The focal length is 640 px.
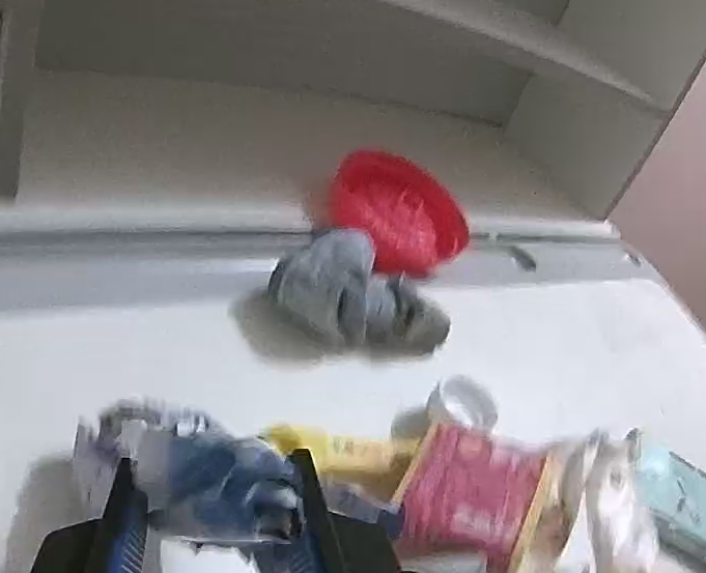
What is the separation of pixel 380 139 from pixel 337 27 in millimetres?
89

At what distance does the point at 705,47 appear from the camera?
1.439ft

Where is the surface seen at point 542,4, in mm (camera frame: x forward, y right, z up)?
(523, 183, 251)

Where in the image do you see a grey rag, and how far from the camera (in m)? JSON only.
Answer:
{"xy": [345, 298], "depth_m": 0.259}

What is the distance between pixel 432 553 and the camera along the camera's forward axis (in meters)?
0.198

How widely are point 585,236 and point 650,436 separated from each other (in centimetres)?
20.0

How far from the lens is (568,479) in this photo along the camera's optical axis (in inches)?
8.69

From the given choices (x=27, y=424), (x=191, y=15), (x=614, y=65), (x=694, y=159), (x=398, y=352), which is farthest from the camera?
(x=694, y=159)

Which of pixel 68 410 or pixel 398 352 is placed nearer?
pixel 68 410

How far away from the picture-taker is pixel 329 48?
17.84 inches

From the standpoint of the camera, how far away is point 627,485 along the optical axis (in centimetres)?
21.9

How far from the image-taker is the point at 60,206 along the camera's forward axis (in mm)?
266

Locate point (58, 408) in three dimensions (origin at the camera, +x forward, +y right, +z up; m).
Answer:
(0.199, -0.100, -0.042)

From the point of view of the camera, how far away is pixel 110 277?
25.3cm

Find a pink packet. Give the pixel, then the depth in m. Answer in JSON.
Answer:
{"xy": [475, 495], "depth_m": 0.209}

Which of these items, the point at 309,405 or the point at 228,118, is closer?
the point at 309,405

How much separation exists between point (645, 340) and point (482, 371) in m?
0.186

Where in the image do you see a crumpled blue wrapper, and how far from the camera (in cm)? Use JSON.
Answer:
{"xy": [205, 475], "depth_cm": 11.2}

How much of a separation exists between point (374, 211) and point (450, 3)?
140mm

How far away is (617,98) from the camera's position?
1.421ft
